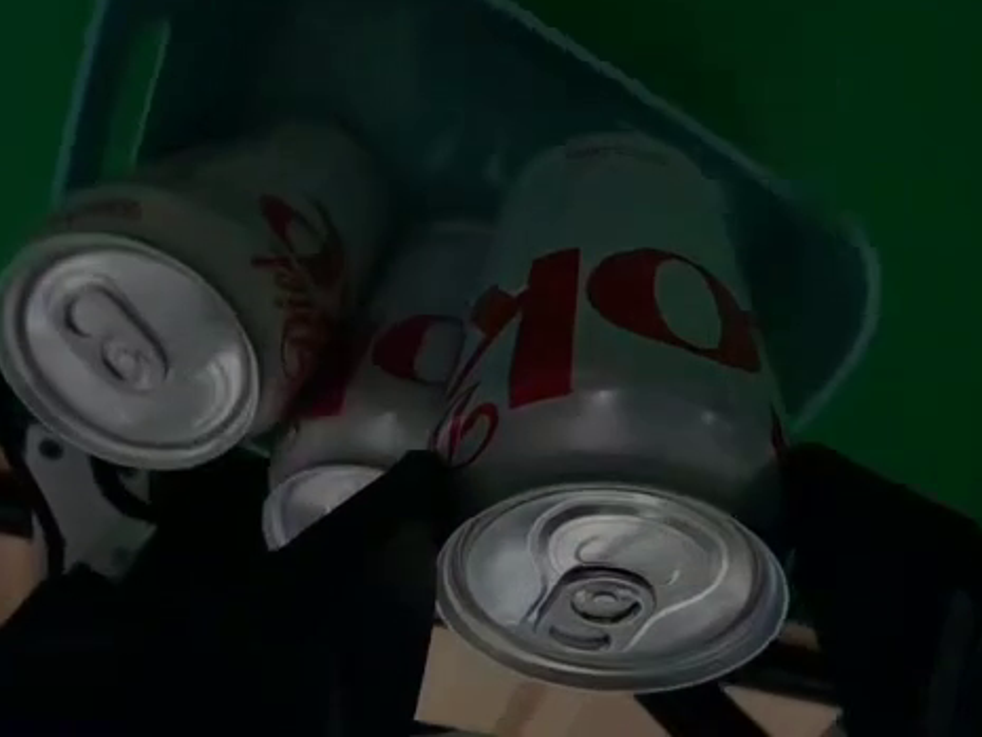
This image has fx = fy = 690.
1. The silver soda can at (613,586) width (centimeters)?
Looks like 5.2 cm.
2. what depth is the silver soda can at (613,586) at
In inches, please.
Approximately 3.9 in.
